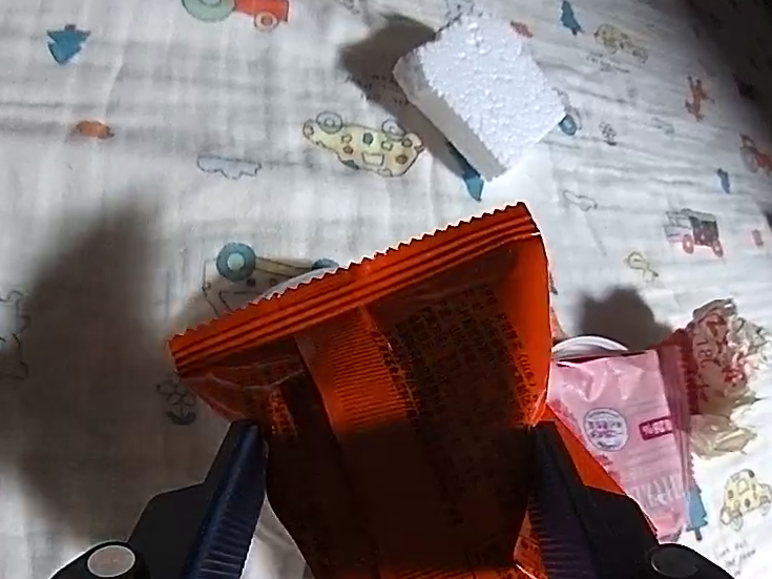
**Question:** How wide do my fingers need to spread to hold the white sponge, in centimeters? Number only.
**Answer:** 5.9

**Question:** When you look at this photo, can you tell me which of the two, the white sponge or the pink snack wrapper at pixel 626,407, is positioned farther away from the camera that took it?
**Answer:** white sponge

